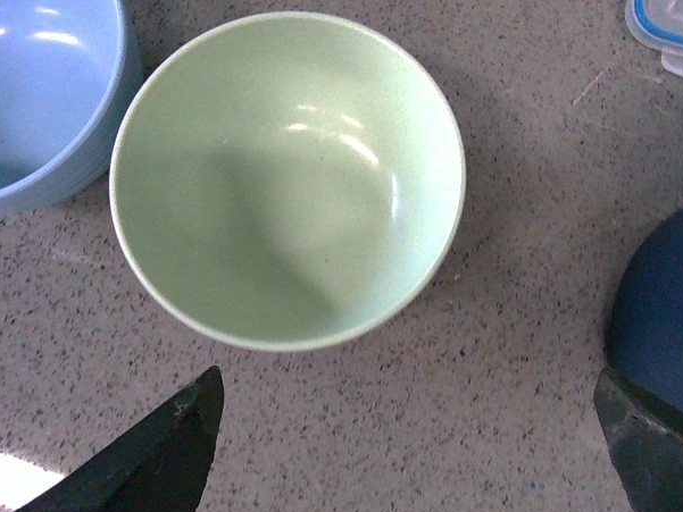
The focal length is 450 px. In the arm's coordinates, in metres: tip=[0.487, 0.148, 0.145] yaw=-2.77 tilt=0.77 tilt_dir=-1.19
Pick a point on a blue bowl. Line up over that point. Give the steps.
Blue bowl: at (69, 63)
Going straight down, the gripper lands at: (380, 384)
Error right in the image ≈ -0.164 m
Error up in the image ≈ 0.163 m
Image right, in the arm's axes = (cos(yaw), sin(yaw)) = (cos(-2.77), sin(-2.77)) = (-0.932, -0.363)
Image up, in the arm's axes = (-sin(yaw), cos(yaw)) = (0.363, -0.932)
Move = error right × image right + error up × image up = -0.164 × (-0.932, -0.363) + 0.163 × (0.363, -0.932) = (0.212, -0.092) m
Goal = tip + move = (0.487, 0.148) + (0.212, -0.092) = (0.699, 0.056) m
Length of the move = √(0.212² + (-0.092)²) = 0.231 m
Lined up before the move (within 0.02 m)? 0.231 ≥ 0.02, so no
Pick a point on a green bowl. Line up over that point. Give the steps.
Green bowl: at (289, 158)
Going straight down, the gripper lands at: (380, 384)
Error right in the image ≈ -0.047 m
Error up in the image ≈ 0.111 m
Image right, in the arm's axes = (cos(yaw), sin(yaw)) = (cos(-2.77), sin(-2.77)) = (-0.932, -0.363)
Image up, in the arm's axes = (-sin(yaw), cos(yaw)) = (0.363, -0.932)
Move = error right × image right + error up × image up = -0.047 × (-0.932, -0.363) + 0.111 × (0.363, -0.932) = (0.084, -0.086) m
Goal = tip + move = (0.487, 0.148) + (0.084, -0.086) = (0.571, 0.062) m
Length of the move = √(0.084² + (-0.086)²) = 0.120 m
Lined up before the move (within 0.02 m)? 0.120 ≥ 0.02, so no
